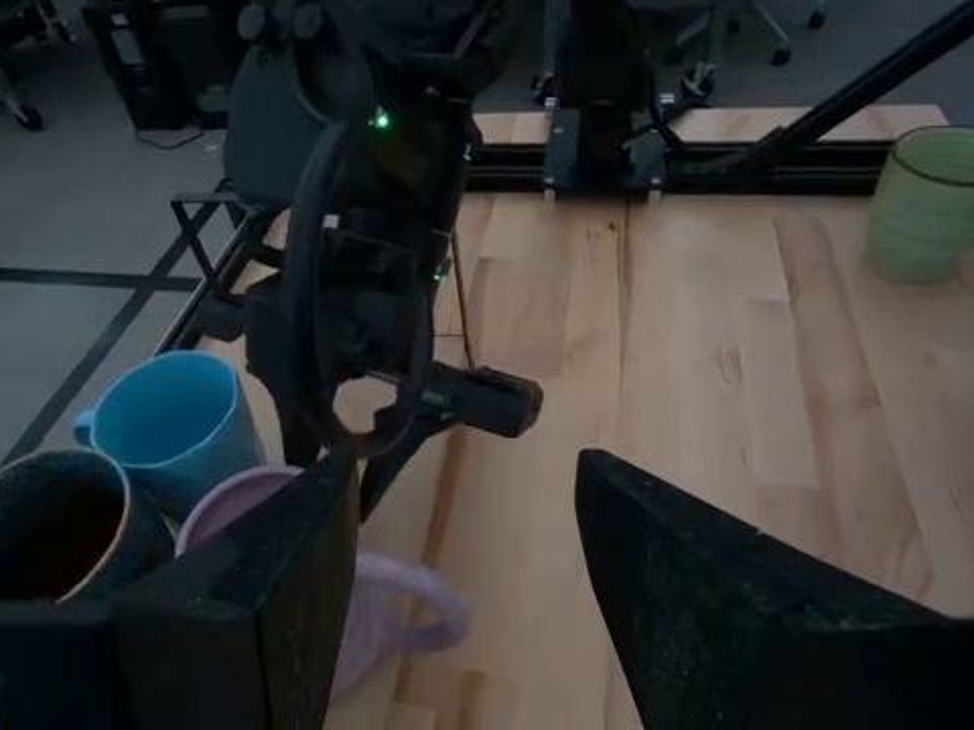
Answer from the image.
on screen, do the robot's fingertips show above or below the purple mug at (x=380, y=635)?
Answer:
Above.
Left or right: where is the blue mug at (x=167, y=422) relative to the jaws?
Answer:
Left.
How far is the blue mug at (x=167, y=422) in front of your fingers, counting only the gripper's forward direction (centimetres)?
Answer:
28.4 cm.
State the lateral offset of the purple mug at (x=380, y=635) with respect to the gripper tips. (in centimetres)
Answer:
3.3 cm left.
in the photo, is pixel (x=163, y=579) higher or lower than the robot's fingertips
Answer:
Lower.
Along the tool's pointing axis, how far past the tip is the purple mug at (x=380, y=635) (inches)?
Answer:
8.4 in.
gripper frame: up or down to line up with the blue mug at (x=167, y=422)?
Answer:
Down.
